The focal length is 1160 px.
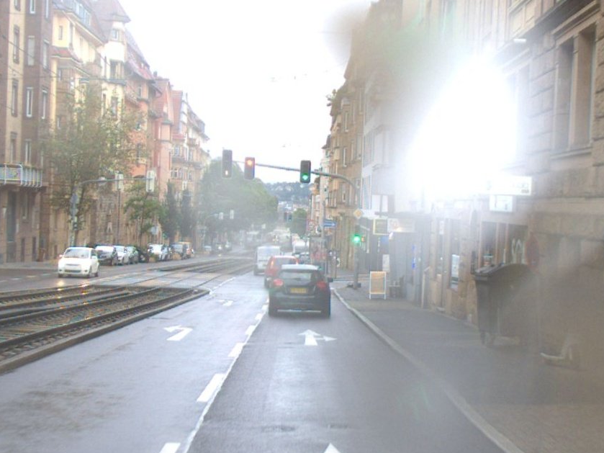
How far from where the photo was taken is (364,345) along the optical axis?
20657 mm

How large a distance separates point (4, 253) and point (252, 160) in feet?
77.8

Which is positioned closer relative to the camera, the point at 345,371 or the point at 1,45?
the point at 345,371

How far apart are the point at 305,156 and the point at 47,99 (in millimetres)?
30436

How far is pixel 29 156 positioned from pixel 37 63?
5887 mm

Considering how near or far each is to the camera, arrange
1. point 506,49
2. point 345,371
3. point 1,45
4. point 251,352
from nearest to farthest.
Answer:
point 345,371
point 251,352
point 506,49
point 1,45

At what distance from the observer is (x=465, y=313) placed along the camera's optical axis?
30833 millimetres

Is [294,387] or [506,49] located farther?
[506,49]

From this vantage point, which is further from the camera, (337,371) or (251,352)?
(251,352)

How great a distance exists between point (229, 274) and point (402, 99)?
72.1 ft

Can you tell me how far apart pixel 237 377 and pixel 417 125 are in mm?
32735

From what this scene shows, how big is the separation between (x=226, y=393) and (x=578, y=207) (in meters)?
8.09

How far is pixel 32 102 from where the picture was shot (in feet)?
255

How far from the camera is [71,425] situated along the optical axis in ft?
33.9

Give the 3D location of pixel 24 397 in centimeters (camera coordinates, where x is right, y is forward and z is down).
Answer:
(-292, 1226, 171)

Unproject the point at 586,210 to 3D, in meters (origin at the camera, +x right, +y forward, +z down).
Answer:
(4.44, 18.04, -0.23)

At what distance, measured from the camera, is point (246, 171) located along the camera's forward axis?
55921 millimetres

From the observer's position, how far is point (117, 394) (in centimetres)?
1284

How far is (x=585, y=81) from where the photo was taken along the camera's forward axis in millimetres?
19281

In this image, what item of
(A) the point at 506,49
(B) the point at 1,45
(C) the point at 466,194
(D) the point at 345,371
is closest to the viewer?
(D) the point at 345,371

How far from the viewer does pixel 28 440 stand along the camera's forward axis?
955cm

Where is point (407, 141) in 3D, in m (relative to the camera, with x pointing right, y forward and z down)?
(4.40, 48.28, -3.36)

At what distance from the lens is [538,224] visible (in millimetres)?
19355
